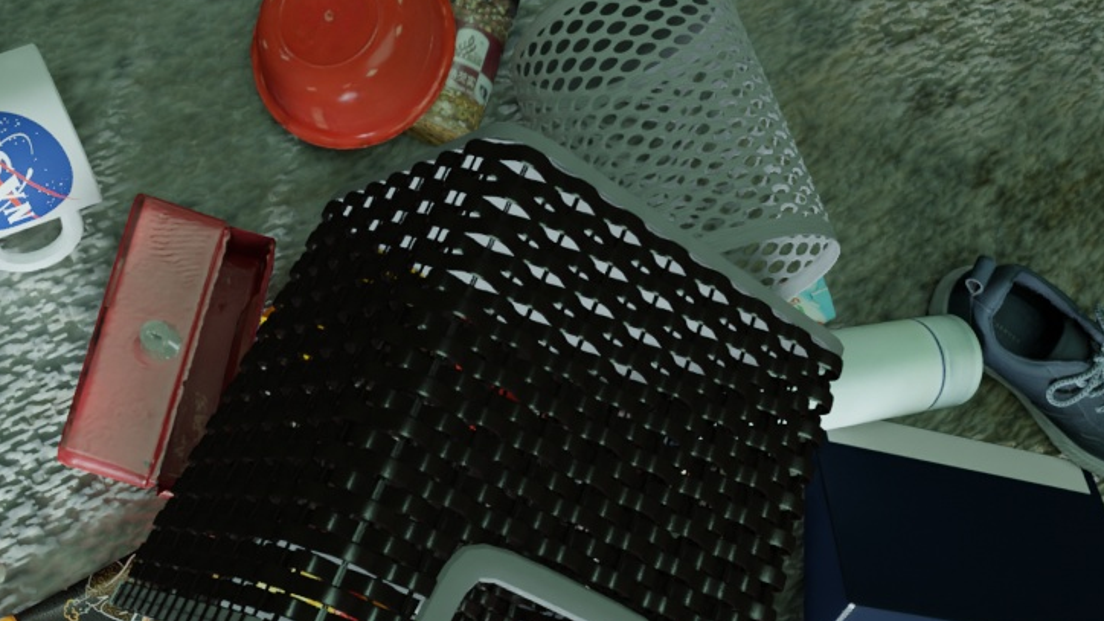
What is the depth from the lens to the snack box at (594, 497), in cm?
89.8
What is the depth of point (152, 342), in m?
0.754
